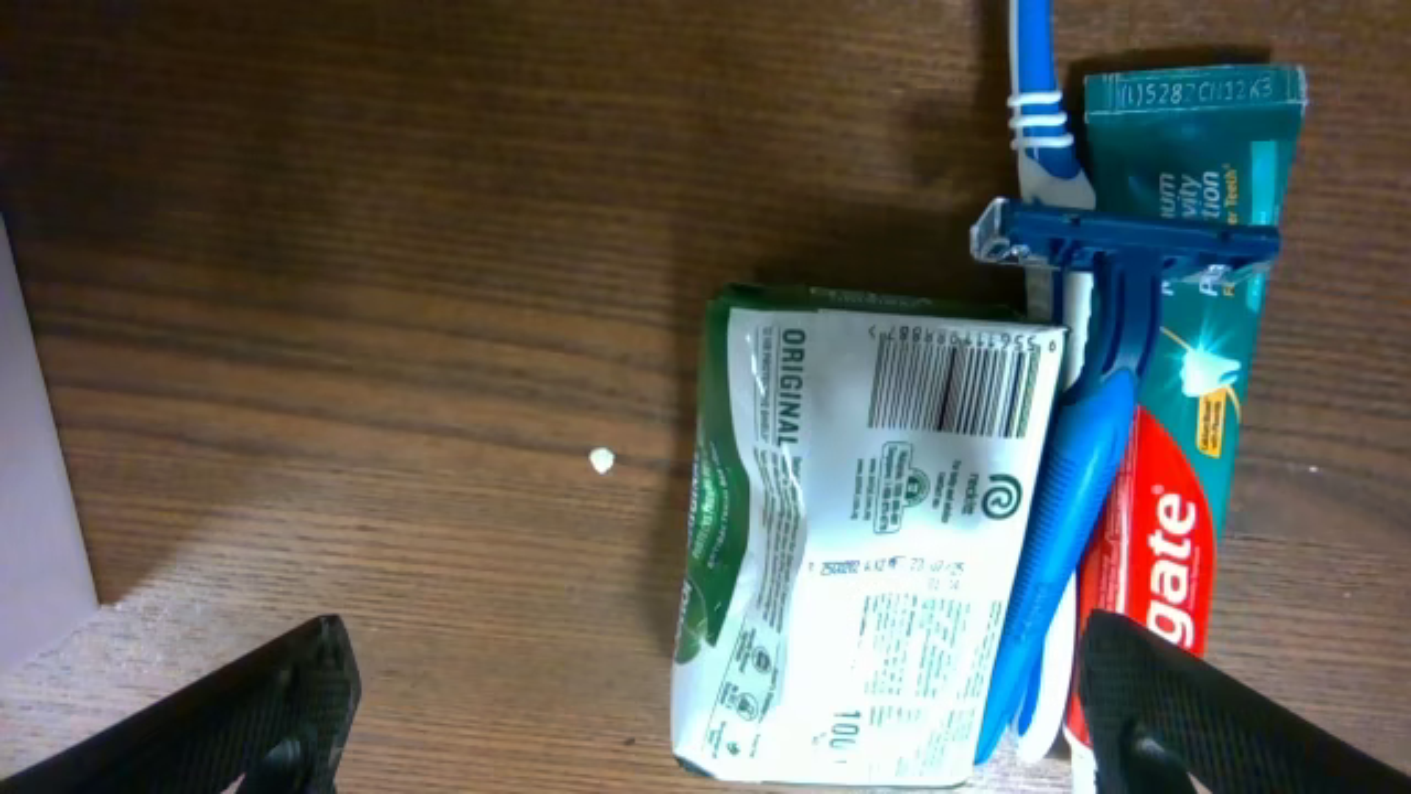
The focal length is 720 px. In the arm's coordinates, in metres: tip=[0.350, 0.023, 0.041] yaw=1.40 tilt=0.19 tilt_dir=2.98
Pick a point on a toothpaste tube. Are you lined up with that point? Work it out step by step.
Toothpaste tube: at (1193, 129)
Spot straight below the gripper: (699, 543)
Gap right in the image: about 0.082 m
Gap up in the image: about 0.072 m
Image right, in the arm's axes = (cos(yaw), sin(yaw)) = (cos(1.40), sin(1.40)) = (0.170, 0.985)
Image up, in the arm's axes = (-sin(yaw), cos(yaw)) = (-0.985, 0.170)
Move = gap right * image right + gap up * image up = 0.082 * (0.170, 0.985) + 0.072 * (-0.985, 0.170) = (-0.057, 0.093) m
Goal = tip + move = (0.350, 0.023) + (-0.057, 0.093) = (0.293, 0.116) m
Length of the move = sqrt((-0.057)^2 + 0.093^2) = 0.109 m
Lined up (within 0.02 m)? 0.109 >= 0.02, so no
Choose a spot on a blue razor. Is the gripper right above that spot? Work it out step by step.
Blue razor: at (1138, 252)
Spot straight below the gripper: (699, 543)
Gap right in the image: about 0.066 m
Gap up in the image: about 0.052 m
Image right, in the arm's axes = (cos(yaw), sin(yaw)) = (cos(1.40), sin(1.40)) = (0.170, 0.985)
Image up, in the arm's axes = (-sin(yaw), cos(yaw)) = (-0.985, 0.170)
Move = gap right * image right + gap up * image up = 0.066 * (0.170, 0.985) + 0.052 * (-0.985, 0.170) = (-0.040, 0.074) m
Goal = tip + move = (0.350, 0.023) + (-0.040, 0.074) = (0.310, 0.097) m
Length of the move = sqrt((-0.040)^2 + 0.074^2) = 0.084 m
Lined up (within 0.02 m)? 0.084 >= 0.02, so no
